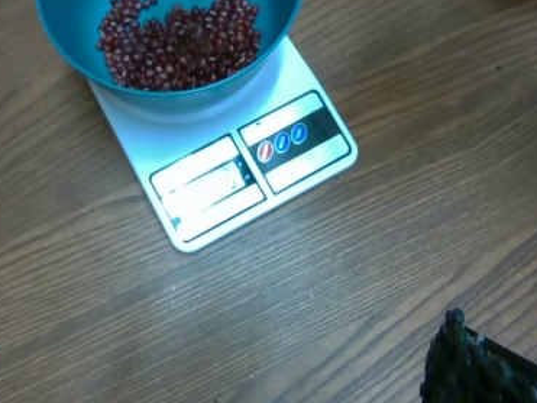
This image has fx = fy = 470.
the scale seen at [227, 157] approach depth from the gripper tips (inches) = 9.6
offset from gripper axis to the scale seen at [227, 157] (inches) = 0.5 to the right / 2.6 down
